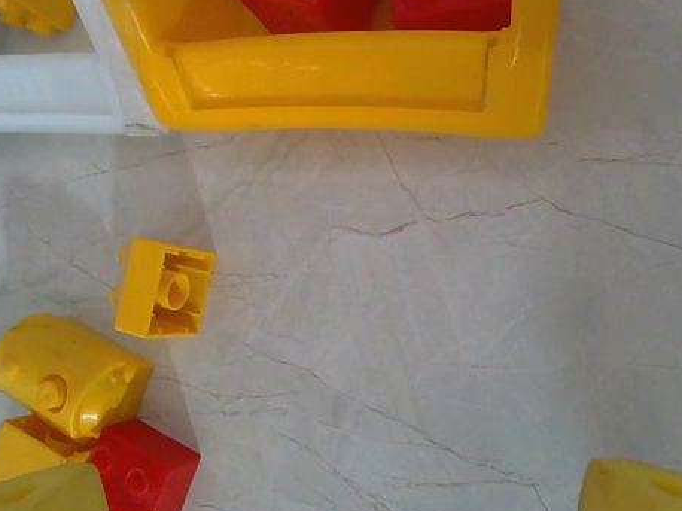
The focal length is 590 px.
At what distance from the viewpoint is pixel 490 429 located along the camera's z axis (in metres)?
0.179

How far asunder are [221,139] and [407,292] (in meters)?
0.091

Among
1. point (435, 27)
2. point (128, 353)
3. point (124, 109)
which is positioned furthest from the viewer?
point (128, 353)

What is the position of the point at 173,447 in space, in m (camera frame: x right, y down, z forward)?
(-0.060, 0.069, 0.207)

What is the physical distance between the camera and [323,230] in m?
0.203

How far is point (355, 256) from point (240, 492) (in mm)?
93

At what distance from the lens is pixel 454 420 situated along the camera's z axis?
0.182m

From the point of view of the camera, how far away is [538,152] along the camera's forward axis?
18.2 centimetres

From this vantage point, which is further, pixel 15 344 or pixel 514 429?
pixel 15 344

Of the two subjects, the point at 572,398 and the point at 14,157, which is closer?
the point at 572,398

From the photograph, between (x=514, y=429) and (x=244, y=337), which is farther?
(x=244, y=337)

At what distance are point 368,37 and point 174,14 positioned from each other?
0.207 ft

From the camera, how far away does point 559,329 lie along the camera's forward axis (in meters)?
0.175

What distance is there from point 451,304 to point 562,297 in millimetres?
33

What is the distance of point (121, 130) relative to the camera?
0.199m

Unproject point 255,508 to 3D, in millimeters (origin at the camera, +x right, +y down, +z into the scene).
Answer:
(-30, 89, 201)

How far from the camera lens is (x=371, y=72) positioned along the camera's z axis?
0.160m

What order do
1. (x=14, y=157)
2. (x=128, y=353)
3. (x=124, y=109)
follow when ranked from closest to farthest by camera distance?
(x=124, y=109) → (x=128, y=353) → (x=14, y=157)

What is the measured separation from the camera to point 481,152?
0.188 m

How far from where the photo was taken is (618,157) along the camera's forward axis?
0.175 m

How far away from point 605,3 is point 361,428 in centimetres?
15.3

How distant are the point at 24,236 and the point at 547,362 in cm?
21.4

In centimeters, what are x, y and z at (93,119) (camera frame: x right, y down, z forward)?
(-8.5, -4.6, 19.9)
